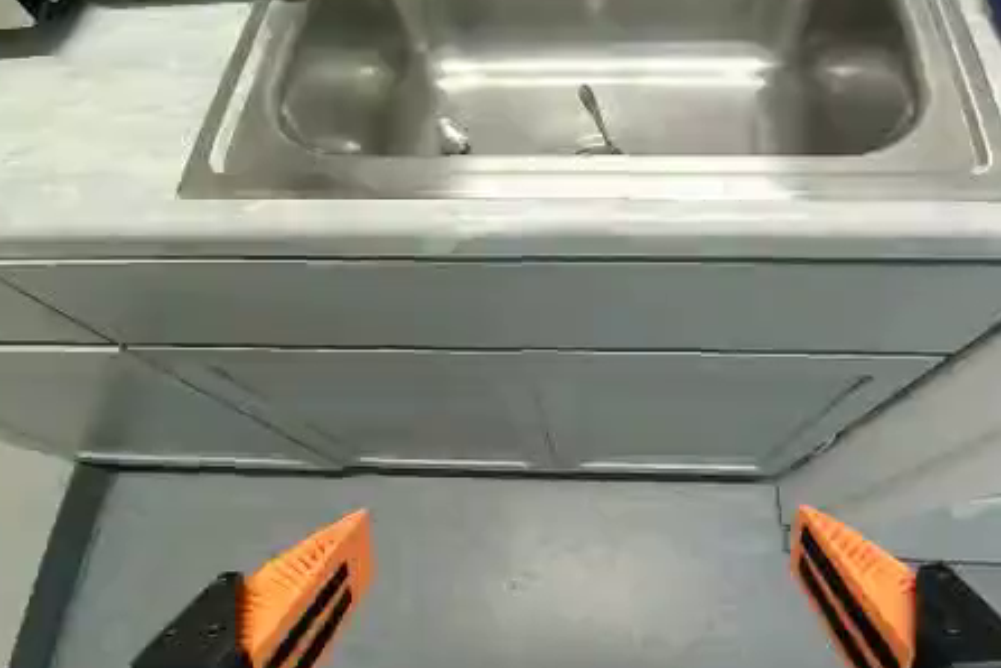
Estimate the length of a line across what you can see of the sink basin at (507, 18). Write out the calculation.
Actual size ≈ 60.1 cm
Edge pixels: (254, 18), (957, 20)
Size in the image = √((957 − 254)² + (20 − 18)²) = 703 px
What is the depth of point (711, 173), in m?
0.39
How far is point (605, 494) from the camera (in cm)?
113.6
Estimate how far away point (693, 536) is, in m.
1.10
